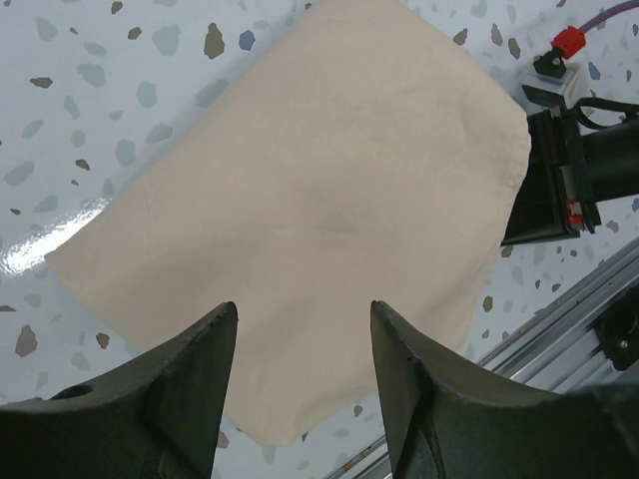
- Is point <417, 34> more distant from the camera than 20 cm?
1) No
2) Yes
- 2
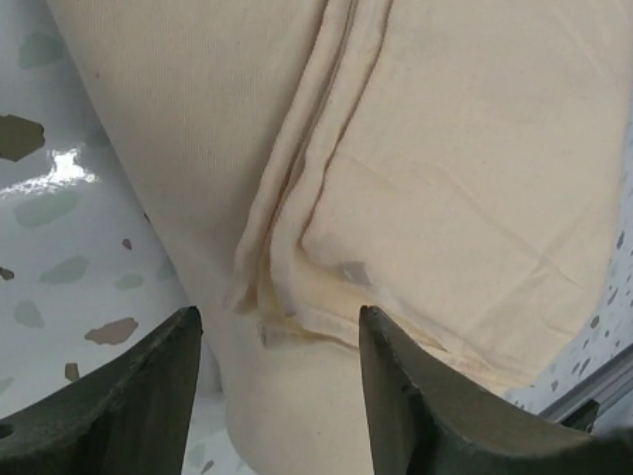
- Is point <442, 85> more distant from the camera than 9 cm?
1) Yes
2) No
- 1
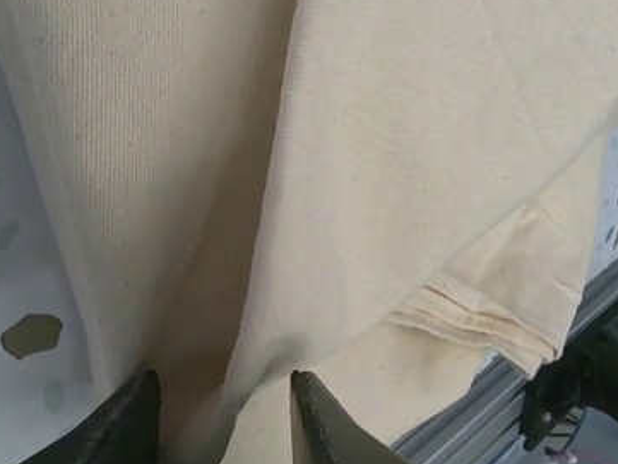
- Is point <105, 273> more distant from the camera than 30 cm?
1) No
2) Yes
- 1
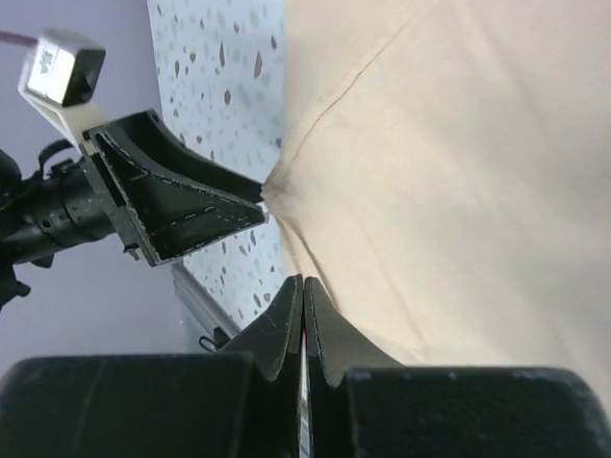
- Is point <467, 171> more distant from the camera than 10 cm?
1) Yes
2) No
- 1
